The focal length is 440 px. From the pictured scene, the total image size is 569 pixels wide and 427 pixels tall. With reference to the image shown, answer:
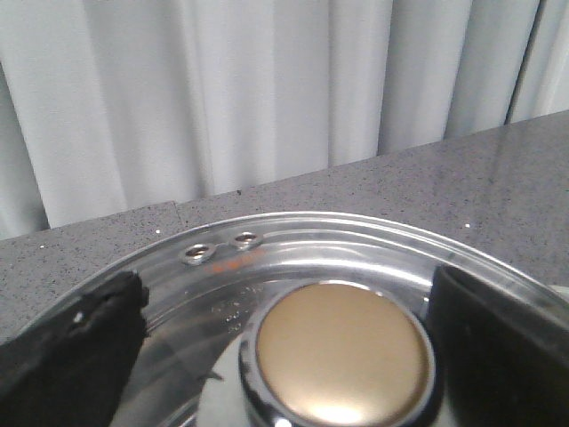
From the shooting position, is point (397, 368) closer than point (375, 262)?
Yes

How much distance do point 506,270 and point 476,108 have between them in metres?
0.51

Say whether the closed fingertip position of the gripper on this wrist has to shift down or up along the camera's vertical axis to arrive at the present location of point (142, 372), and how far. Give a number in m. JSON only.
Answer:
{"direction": "down", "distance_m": 0.047}

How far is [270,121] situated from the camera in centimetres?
48.7

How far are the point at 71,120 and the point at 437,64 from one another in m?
0.43

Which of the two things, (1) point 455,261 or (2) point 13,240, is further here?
(2) point 13,240

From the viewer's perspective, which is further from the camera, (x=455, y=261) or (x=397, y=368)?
(x=455, y=261)

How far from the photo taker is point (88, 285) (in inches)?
7.66

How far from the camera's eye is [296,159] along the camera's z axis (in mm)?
529

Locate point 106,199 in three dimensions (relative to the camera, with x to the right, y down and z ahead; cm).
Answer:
(-19.1, 0.4, 47.1)

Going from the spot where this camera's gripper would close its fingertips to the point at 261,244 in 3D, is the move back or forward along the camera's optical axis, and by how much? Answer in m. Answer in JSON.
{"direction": "forward", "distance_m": 0.106}

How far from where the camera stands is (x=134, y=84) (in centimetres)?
41.7

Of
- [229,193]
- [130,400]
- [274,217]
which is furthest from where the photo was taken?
[229,193]

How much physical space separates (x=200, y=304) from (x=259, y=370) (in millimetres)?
137

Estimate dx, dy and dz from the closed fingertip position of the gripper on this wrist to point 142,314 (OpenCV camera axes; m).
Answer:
(-0.037, -0.002, 0.000)

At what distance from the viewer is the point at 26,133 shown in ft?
1.34

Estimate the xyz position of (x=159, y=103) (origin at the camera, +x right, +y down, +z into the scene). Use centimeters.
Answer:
(-12.6, -9.2, 44.2)

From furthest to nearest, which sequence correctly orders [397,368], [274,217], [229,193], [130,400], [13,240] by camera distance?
[229,193] → [13,240] → [274,217] → [130,400] → [397,368]

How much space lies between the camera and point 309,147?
52.6 cm

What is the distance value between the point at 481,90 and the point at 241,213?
15.76 inches

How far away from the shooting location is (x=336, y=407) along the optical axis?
0.07 meters

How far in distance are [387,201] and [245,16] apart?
246 mm

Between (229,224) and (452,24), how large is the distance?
44.4 cm

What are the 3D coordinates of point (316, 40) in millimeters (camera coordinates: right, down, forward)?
(32, -161, 456)

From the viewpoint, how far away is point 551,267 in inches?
15.87

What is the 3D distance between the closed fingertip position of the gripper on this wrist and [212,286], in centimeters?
10.6

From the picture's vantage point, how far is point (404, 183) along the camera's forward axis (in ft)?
1.72
